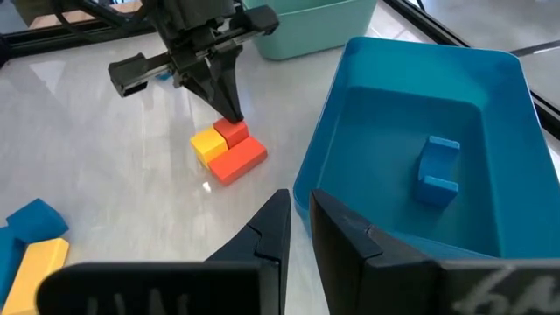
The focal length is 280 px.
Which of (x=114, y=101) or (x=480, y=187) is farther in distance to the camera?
(x=114, y=101)

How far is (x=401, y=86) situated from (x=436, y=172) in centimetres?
14.1

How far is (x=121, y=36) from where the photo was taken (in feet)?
1.736

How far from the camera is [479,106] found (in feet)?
1.131

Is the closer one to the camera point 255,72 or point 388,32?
point 255,72

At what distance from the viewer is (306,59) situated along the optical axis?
0.441 metres

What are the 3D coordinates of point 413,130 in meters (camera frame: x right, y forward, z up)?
(0.158, 0.332, 0.030)

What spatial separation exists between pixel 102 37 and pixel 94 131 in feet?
0.835

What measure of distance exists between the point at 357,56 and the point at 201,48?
194 millimetres

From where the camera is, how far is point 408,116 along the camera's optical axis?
34.7 centimetres

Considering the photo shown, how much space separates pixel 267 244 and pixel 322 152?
0.237 m

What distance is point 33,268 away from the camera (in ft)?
0.782

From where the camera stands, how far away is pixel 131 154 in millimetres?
339

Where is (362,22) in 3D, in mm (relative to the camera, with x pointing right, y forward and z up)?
(126, 425, 201)

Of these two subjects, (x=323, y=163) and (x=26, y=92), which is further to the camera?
(x=26, y=92)

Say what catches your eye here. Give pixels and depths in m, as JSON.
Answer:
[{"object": "red bar", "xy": [239, 162], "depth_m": 0.301}, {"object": "blue block", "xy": [437, 164], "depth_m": 0.279}]

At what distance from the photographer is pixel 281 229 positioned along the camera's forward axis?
0.072 meters

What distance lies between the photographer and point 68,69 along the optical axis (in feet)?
1.562
